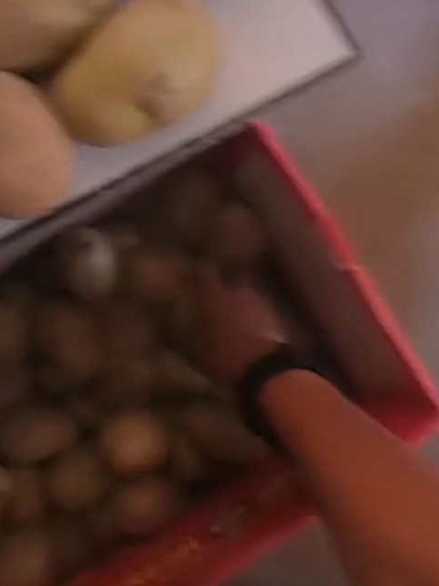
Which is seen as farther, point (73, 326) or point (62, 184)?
point (73, 326)

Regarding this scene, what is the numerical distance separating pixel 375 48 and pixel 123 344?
42.7 cm

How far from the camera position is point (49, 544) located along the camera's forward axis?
549mm

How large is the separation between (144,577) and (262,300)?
8.50 inches

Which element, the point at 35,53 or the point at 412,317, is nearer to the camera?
the point at 35,53

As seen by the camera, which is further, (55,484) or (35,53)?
(55,484)

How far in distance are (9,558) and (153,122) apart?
1.285 ft

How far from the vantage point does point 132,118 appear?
28.9 cm

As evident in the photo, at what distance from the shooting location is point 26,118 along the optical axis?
0.282 m

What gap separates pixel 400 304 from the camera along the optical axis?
2.583ft

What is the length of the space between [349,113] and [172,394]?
0.381 metres

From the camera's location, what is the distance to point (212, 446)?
22.86 inches

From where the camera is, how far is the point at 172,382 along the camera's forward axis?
1.889ft

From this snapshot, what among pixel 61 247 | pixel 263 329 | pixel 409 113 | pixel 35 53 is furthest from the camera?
pixel 409 113

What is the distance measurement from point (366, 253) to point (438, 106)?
17.3 centimetres

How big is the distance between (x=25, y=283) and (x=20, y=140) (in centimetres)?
31.1

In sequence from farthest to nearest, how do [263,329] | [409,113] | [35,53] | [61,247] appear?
1. [409,113]
2. [61,247]
3. [263,329]
4. [35,53]

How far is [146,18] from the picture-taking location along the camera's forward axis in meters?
0.284

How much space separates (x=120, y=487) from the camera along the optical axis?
552 millimetres

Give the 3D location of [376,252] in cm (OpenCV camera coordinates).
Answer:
(16.9, -4.5, 78.7)

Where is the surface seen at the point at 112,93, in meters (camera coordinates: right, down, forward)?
(-0.045, -0.083, 0.286)

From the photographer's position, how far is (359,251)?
0.782m

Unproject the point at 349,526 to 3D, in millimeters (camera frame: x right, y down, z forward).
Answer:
(58, 105, 333)
